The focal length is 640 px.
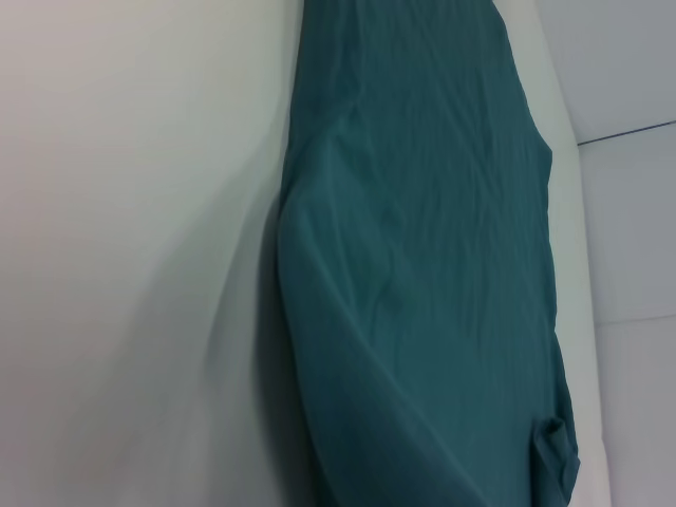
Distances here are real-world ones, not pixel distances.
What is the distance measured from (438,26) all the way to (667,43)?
71.3 cm

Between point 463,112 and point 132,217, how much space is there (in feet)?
1.256

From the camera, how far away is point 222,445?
191mm

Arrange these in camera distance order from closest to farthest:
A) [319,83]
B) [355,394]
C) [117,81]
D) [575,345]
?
[117,81] < [355,394] < [319,83] < [575,345]

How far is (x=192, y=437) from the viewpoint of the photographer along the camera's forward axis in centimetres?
18.0

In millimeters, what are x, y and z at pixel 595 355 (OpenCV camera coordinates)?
(405, 150, 996)

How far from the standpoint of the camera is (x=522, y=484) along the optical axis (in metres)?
0.478

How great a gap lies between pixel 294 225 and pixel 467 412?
0.216 m

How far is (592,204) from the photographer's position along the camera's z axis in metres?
1.160

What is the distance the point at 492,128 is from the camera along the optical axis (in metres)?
0.591

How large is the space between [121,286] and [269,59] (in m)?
0.125

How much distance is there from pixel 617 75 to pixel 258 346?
105.1 cm

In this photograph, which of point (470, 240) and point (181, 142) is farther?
point (470, 240)

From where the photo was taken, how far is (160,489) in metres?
0.166

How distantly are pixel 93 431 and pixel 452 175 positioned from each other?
34.4 centimetres

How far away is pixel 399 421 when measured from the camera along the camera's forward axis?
22.5cm

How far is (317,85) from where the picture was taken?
0.275 meters

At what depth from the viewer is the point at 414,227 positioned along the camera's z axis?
0.362 meters

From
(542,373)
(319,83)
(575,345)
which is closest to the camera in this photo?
(319,83)

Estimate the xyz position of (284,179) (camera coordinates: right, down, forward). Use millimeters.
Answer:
(-18, -30, 248)

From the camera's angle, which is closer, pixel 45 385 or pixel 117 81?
pixel 45 385

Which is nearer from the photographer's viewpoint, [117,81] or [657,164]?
[117,81]

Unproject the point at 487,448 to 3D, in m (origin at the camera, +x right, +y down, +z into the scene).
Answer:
(0.100, 0.123, 0.416)
